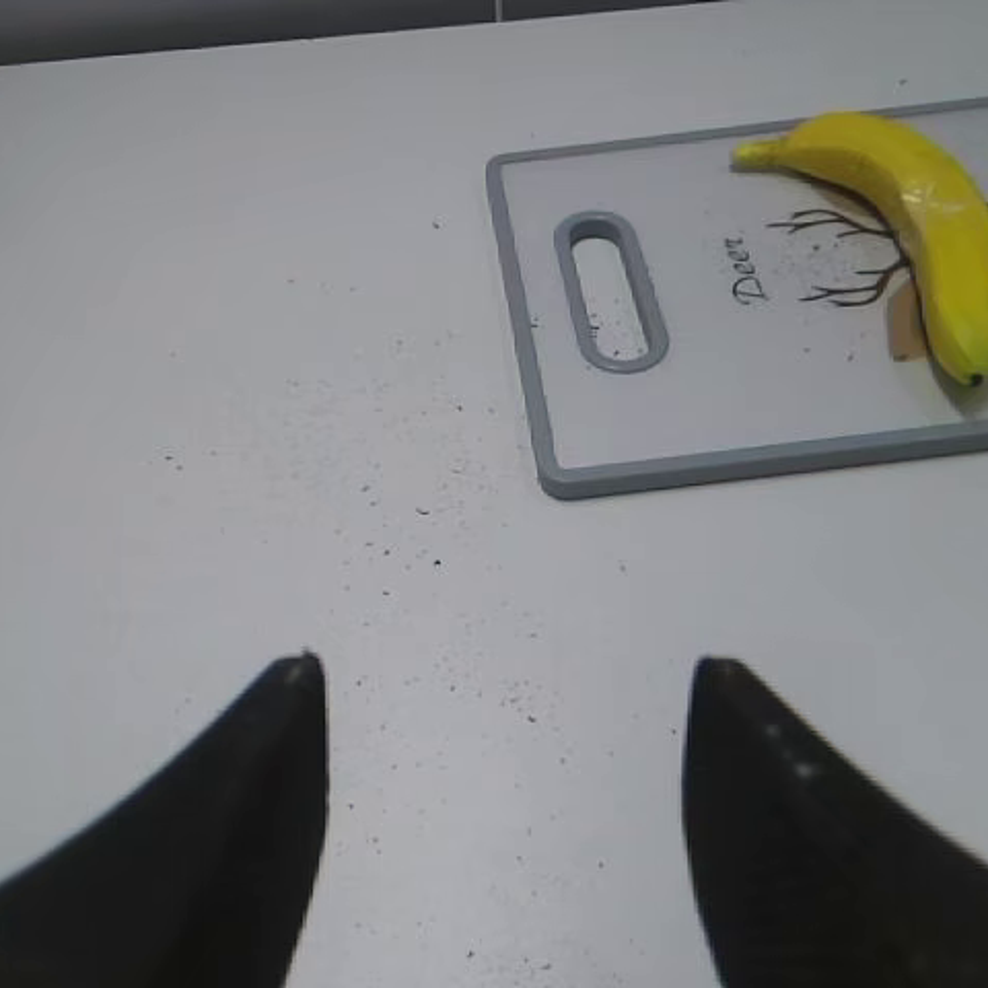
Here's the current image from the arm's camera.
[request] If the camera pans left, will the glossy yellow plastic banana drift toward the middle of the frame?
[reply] no
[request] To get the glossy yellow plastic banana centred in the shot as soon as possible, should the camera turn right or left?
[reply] right
